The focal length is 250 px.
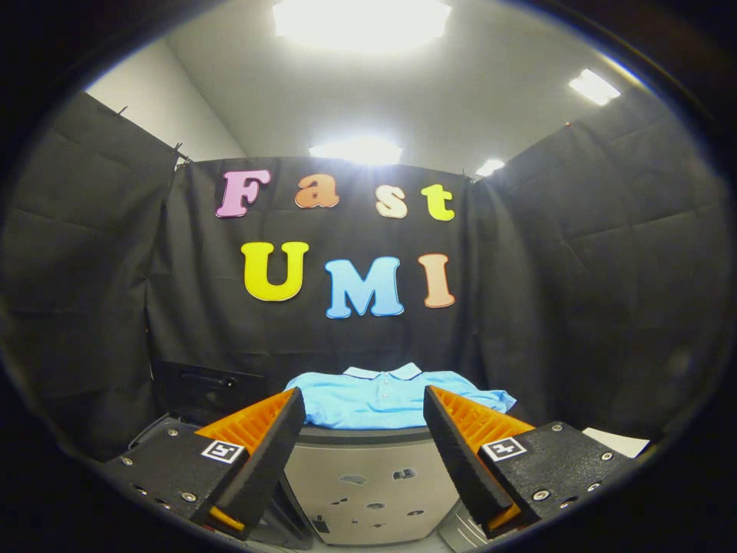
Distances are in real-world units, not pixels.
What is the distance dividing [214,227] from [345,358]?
97.0cm

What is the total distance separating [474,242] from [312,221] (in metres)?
0.875

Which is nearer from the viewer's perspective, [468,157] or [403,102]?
[403,102]

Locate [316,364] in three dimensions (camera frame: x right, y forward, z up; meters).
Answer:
(-0.234, 1.049, -0.450)

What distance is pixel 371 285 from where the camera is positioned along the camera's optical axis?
1.167 metres

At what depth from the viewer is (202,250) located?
1.011 metres

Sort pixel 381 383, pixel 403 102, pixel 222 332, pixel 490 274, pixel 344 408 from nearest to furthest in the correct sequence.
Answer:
pixel 344 408
pixel 381 383
pixel 222 332
pixel 490 274
pixel 403 102

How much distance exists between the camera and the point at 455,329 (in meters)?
1.152

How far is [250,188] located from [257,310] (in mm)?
738

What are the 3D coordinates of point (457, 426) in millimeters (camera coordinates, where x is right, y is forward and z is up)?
(41, 91, -79)

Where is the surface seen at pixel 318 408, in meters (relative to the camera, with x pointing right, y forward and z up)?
(-0.083, 0.356, -0.250)

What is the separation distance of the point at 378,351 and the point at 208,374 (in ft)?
2.502

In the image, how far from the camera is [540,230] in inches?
34.22

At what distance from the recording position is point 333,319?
1.113 meters

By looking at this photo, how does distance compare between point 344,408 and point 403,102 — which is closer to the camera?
point 344,408

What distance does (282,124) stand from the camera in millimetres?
2276

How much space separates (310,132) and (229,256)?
7.739ft

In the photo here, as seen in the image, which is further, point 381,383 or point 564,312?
point 564,312

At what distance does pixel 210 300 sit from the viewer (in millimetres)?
983

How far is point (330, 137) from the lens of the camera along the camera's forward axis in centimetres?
263.8

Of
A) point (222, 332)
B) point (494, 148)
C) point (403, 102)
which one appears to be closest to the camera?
point (222, 332)

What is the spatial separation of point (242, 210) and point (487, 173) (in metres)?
1.448

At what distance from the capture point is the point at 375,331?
111.9cm
